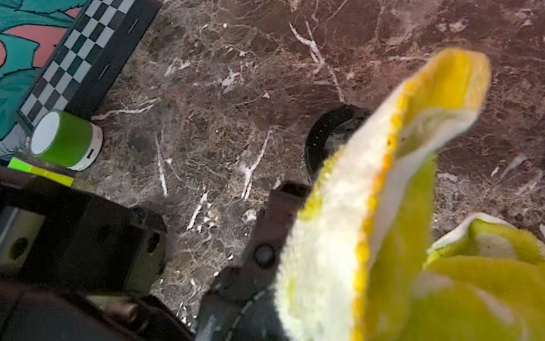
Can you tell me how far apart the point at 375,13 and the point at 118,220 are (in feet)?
1.045

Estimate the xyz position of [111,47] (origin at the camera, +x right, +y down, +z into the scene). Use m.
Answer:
(-0.221, -0.164, 0.586)

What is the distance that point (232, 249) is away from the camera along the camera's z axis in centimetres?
40.0

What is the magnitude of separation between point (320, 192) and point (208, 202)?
1.149 feet

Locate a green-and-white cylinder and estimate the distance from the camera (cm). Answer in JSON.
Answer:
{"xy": [65, 138], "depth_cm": 54.1}

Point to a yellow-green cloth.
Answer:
[453, 335]

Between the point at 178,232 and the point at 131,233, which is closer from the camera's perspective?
the point at 131,233

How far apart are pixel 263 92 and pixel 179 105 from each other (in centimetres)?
12.7

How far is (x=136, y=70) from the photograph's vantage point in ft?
1.930

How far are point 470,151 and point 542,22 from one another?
117 millimetres

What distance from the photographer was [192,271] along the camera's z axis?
0.421 metres

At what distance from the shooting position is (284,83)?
0.422 m

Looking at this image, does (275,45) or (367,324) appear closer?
(367,324)

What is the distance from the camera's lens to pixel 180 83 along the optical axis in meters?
0.521

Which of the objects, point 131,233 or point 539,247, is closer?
point 131,233

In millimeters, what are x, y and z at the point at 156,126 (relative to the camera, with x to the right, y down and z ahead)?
(-141, -54, 524)

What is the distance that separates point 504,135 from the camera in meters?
0.278

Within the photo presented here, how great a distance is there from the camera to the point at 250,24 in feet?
1.573

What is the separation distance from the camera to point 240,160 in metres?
0.427
